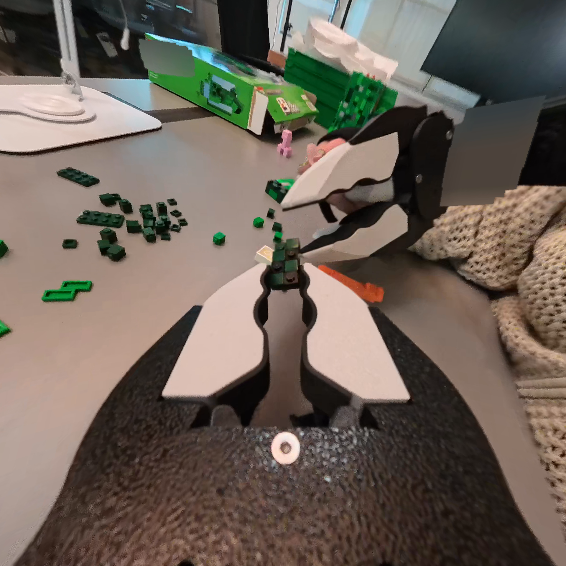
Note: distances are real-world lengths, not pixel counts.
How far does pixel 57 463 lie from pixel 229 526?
12.5 cm

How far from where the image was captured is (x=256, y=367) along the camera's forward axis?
7.1 centimetres

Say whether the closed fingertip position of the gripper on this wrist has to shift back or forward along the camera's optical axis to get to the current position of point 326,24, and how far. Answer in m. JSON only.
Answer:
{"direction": "forward", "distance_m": 0.438}

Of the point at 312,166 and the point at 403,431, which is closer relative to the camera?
the point at 403,431

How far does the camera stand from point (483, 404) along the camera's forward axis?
20.2 cm

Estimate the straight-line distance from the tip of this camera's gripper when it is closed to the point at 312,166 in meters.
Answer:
0.066

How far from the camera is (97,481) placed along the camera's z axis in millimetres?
48

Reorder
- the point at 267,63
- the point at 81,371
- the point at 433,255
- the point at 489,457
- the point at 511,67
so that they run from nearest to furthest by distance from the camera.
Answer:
the point at 489,457, the point at 81,371, the point at 433,255, the point at 267,63, the point at 511,67

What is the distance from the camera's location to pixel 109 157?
28.6 cm

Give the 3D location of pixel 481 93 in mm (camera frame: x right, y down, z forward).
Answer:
(1755, -1674, 2102)

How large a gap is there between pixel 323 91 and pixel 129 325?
0.774 metres

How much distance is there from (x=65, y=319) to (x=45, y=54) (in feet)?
10.739

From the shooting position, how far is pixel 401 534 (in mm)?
39

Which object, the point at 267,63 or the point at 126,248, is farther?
the point at 267,63

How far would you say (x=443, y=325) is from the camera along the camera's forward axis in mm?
257

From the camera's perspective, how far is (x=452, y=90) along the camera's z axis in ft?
10.174

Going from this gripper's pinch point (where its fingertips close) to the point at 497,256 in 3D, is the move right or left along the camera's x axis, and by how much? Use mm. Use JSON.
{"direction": "right", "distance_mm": 262}

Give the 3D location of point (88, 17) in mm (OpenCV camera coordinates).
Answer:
(-1907, -2603, 2326)

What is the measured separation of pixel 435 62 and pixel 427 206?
297.6 centimetres

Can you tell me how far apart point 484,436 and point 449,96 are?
451.8cm

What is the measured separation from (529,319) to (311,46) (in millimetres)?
771

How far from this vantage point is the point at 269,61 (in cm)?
86.8

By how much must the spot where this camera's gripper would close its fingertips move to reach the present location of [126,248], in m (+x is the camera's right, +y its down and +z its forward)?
(-0.135, -0.021, 0.059)

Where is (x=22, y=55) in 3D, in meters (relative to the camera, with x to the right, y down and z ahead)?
(-2.157, -1.884, 1.965)

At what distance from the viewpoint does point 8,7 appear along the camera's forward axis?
165.9 cm

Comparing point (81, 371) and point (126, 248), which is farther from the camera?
point (126, 248)

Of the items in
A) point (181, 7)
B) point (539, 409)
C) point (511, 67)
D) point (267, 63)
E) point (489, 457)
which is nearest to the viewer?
point (489, 457)
